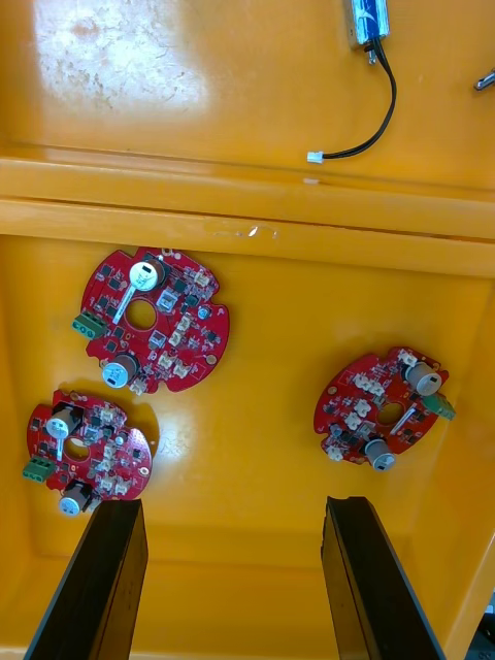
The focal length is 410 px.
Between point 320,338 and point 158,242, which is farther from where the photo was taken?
point 320,338

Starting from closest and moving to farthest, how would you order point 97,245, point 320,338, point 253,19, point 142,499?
point 253,19 → point 97,245 → point 320,338 → point 142,499

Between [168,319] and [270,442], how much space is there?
0.387ft

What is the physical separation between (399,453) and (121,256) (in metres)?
0.232

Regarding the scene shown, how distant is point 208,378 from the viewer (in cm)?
26.8

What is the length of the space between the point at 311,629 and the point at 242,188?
12.79 inches

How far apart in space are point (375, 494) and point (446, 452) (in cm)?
6.2

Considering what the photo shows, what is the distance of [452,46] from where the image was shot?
20.2 cm

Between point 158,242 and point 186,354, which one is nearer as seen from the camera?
point 158,242

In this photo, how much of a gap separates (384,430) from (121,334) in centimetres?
18.7

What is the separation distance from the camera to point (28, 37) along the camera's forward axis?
20.0 centimetres

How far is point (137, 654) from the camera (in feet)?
0.903

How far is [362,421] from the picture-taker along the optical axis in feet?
0.866

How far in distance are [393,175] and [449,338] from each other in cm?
11.1

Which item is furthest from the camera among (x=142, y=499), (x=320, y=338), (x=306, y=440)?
(x=142, y=499)

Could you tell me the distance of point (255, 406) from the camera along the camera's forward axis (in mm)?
276

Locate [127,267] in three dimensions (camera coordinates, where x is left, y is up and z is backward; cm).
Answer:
(6.5, 3.1, -23.7)

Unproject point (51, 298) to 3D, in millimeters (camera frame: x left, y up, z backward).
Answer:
(115, 13, -249)

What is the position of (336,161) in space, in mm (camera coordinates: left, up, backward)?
(-54, 87, -221)

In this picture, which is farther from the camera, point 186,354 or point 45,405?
point 45,405

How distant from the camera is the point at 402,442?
0.932 ft

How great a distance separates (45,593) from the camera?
11.89 inches

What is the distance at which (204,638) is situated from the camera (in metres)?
0.290
